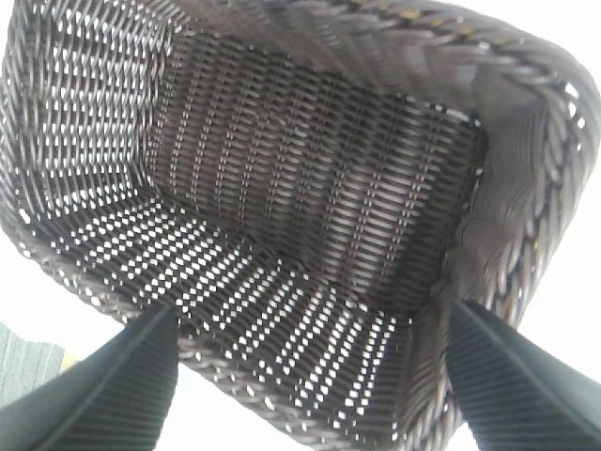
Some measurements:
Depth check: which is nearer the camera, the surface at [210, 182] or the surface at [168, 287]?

surface at [168, 287]

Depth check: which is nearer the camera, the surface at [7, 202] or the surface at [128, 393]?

surface at [128, 393]

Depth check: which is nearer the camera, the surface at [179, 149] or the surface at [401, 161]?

surface at [401, 161]

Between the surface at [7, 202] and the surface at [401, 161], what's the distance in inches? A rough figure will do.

9

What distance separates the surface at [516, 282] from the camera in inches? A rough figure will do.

7

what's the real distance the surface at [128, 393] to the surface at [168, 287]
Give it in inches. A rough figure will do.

8

